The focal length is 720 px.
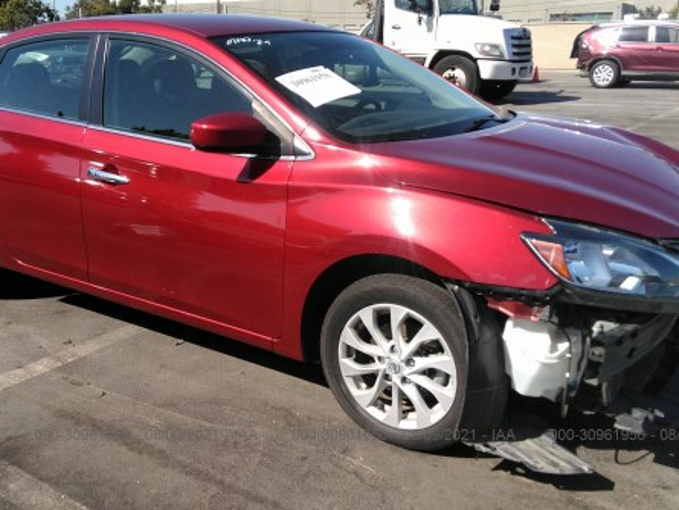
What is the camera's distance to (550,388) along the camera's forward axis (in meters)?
2.66

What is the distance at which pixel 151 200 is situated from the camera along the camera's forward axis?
3.39 m

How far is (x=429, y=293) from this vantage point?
108 inches

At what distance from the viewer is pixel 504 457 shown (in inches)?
108

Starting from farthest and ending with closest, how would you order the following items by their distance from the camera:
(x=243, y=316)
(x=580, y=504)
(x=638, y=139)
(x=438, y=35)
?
1. (x=438, y=35)
2. (x=638, y=139)
3. (x=243, y=316)
4. (x=580, y=504)

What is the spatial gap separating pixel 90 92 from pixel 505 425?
262 cm

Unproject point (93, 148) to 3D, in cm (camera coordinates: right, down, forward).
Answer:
(-125, -54, 359)

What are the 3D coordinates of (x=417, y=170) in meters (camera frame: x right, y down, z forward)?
(0.30, -0.33, 2.83)

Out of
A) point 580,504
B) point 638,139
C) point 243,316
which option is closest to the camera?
point 580,504

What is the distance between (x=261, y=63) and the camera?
3.36m

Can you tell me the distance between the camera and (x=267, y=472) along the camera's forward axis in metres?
2.84

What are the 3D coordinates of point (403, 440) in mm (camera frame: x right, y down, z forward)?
(258, 754, 2972)

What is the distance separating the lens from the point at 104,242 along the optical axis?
3.64 metres

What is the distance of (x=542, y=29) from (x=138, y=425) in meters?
34.4

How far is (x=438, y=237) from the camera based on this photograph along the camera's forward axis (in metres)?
2.69

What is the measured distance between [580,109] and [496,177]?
13378 mm

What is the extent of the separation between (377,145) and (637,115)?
1241 centimetres

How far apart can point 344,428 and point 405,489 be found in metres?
0.49

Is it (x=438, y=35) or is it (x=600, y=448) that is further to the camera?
(x=438, y=35)

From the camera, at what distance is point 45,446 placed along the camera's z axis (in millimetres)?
2985

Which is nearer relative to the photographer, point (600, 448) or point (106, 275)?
point (600, 448)

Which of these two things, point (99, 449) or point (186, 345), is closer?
point (99, 449)

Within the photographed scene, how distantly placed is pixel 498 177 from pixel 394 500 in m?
1.26
